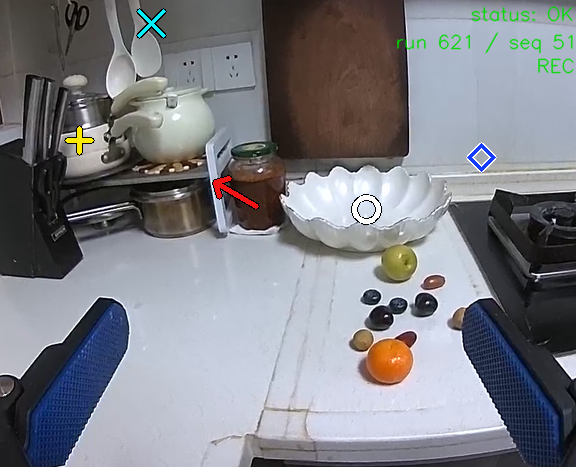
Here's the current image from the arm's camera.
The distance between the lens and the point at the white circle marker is 75 cm.
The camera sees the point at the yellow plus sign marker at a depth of 66 cm.
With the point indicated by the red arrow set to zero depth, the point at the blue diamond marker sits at 10 cm.
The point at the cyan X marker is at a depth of 73 cm.
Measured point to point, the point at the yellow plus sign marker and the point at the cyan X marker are 30 cm apart.
